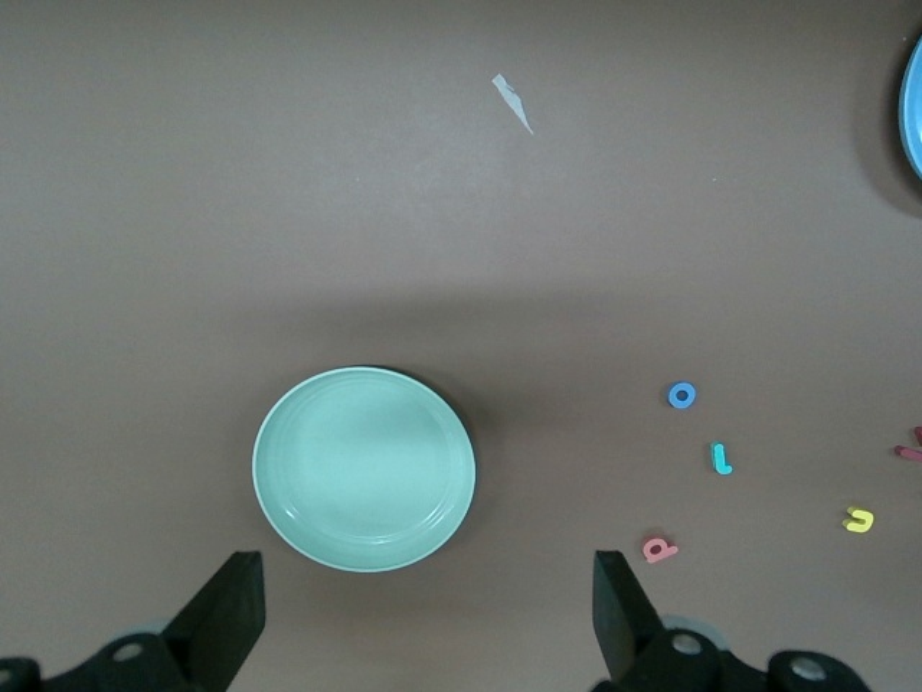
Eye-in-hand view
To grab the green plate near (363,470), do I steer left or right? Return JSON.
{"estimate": "left"}

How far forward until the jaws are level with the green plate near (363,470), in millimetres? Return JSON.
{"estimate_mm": 346}

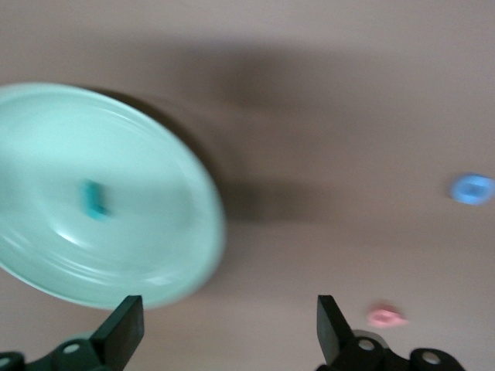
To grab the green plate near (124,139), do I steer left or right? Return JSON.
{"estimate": "left"}

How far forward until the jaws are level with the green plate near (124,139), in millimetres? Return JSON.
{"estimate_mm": 55}

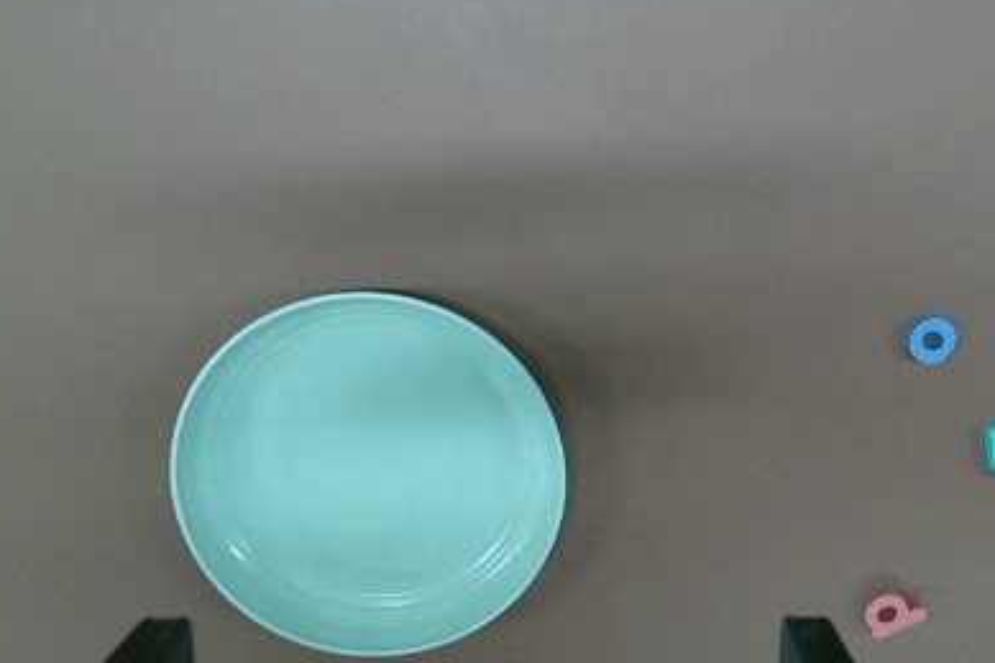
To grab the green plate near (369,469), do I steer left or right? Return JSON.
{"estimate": "left"}

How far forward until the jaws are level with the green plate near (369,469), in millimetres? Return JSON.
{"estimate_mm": 346}

